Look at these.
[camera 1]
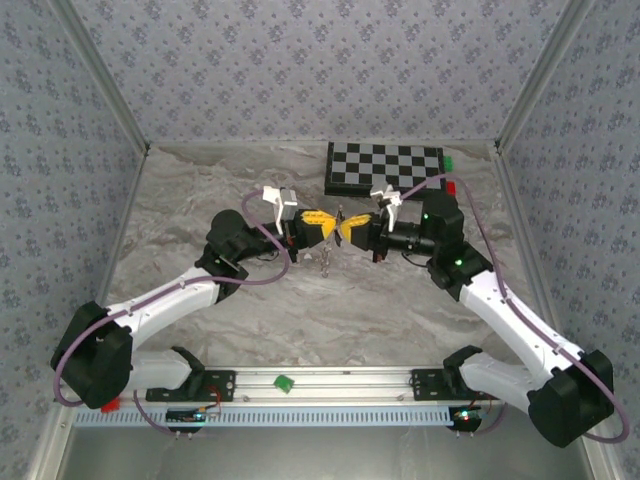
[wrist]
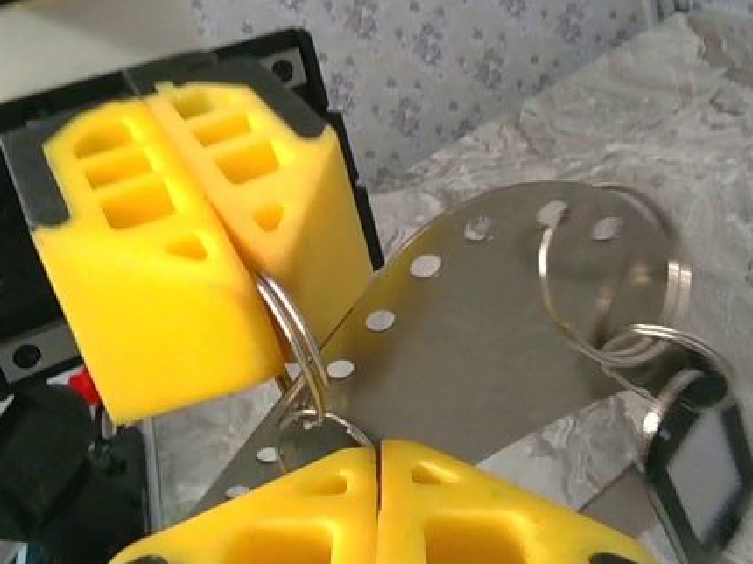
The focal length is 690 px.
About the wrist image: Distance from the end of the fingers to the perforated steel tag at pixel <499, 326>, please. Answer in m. About 0.040 m.
